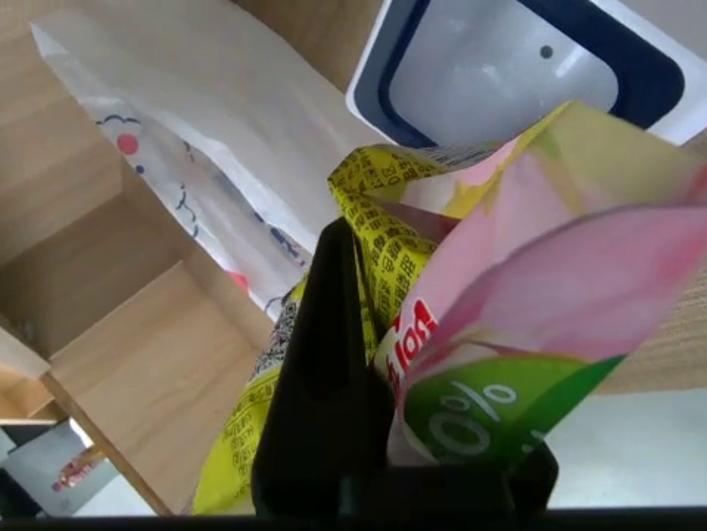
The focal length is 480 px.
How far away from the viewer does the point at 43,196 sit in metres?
0.564

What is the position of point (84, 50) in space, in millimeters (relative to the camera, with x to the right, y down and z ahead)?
(-157, -125, 268)

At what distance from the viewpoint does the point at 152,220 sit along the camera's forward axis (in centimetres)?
72.4

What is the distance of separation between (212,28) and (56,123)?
280 mm

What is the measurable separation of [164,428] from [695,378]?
0.644m

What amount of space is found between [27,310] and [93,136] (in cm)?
27.5

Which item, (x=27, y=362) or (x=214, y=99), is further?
(x=27, y=362)

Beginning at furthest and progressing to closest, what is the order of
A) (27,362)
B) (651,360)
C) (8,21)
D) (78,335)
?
1. (78,335)
2. (27,362)
3. (8,21)
4. (651,360)

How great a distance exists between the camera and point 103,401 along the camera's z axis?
65.3cm

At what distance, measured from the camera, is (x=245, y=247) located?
35.5 cm

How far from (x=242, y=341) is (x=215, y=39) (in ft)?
1.782

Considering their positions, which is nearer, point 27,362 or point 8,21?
point 8,21

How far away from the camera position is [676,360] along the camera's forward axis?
25.1cm

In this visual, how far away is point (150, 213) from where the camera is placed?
27.90 inches

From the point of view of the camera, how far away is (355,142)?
29.2cm

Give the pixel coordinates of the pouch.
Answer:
[548, 295]

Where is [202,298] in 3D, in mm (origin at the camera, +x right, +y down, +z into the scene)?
(-239, 52, 745)

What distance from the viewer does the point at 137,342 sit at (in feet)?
2.259
